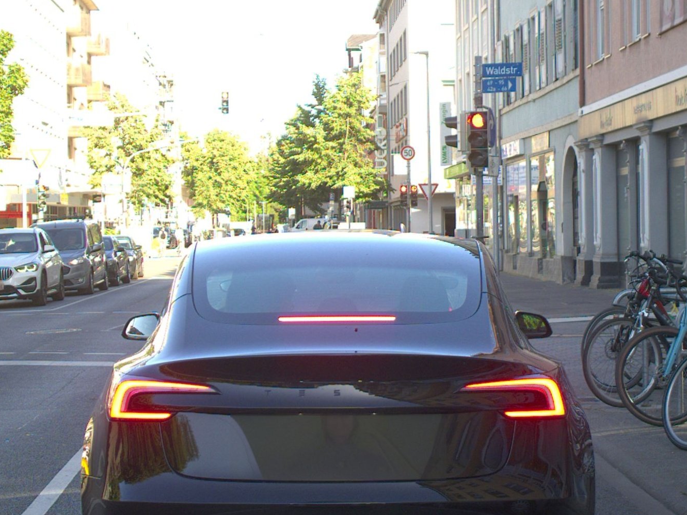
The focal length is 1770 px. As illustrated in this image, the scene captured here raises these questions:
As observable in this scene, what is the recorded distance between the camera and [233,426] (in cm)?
570

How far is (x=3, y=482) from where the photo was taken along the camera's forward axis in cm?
1028

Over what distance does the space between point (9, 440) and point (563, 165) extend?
34.8 meters

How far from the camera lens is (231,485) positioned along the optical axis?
5741 mm

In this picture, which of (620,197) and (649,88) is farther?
(620,197)

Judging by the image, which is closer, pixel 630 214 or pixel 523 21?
pixel 630 214

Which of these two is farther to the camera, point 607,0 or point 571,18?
point 571,18

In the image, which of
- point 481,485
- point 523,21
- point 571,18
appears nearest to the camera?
point 481,485

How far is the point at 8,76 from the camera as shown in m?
51.6

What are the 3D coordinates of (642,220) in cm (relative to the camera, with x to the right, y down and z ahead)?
(629, -78, 3727)

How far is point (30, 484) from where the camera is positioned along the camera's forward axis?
1023 cm

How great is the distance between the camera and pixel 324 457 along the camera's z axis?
573cm

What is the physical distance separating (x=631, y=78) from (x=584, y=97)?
6.08m

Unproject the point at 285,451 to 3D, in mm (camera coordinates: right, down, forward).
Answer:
(-189, 625, 5748)

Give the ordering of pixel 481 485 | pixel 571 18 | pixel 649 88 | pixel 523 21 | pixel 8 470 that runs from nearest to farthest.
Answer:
pixel 481 485 → pixel 8 470 → pixel 649 88 → pixel 571 18 → pixel 523 21

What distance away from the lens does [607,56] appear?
38.9 metres

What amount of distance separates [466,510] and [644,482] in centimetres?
482

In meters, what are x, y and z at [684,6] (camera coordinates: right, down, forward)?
(5.88, -4.29, 30.47)

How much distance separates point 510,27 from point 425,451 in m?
51.6

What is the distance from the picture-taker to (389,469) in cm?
570

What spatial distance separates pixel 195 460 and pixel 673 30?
1062 inches

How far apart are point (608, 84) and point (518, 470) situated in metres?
33.5

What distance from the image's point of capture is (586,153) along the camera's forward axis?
139 feet
